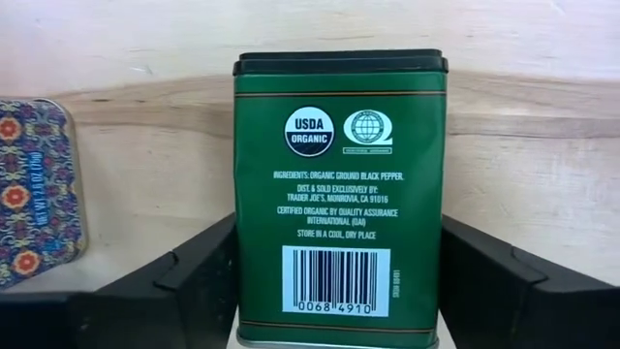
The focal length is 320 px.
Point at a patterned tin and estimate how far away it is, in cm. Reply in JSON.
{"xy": [28, 194], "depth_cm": 10.7}
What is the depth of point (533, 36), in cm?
10.8
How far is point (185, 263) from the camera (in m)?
0.068
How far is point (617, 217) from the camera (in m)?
0.110
